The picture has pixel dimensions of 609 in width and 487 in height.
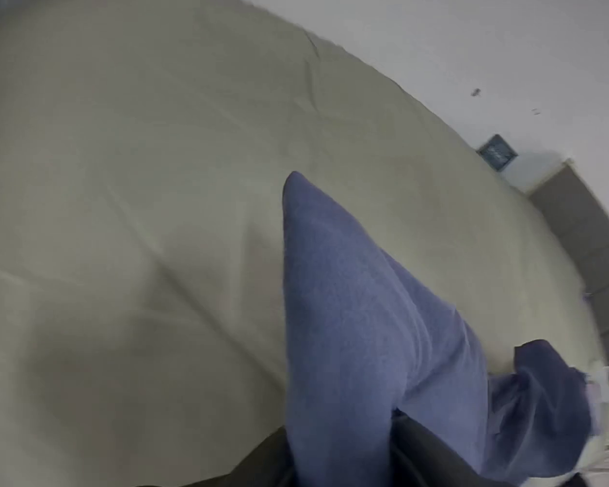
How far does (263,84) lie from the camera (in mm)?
312

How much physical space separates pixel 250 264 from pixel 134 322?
0.077 metres

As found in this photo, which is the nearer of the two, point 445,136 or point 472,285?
point 472,285

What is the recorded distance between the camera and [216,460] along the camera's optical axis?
0.328 ft

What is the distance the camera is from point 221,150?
0.702ft

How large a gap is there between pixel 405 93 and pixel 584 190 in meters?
0.936

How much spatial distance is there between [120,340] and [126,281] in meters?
0.032

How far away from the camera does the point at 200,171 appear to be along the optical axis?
0.192 m

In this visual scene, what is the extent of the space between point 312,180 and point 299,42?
0.498 m

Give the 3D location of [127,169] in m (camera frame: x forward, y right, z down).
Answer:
(0.165, -0.124, -0.054)

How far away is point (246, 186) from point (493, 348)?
297 millimetres

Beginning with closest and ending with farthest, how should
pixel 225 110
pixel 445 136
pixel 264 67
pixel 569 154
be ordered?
1. pixel 225 110
2. pixel 264 67
3. pixel 445 136
4. pixel 569 154

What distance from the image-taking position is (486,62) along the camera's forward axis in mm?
747

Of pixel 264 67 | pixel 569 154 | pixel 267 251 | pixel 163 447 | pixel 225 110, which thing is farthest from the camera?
pixel 569 154

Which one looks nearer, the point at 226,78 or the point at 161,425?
the point at 161,425

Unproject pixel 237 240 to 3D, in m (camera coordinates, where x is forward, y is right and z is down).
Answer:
(0.176, -0.043, -0.003)

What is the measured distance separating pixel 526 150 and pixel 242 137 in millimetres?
1322

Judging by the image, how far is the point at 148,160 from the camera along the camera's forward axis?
0.581ft

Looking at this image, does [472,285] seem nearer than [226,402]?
No

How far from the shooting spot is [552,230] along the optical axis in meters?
0.877

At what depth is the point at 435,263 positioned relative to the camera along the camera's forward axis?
266 mm

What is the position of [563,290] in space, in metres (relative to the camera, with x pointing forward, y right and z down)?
(0.528, 0.719, 0.111)

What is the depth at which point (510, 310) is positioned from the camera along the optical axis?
303 millimetres
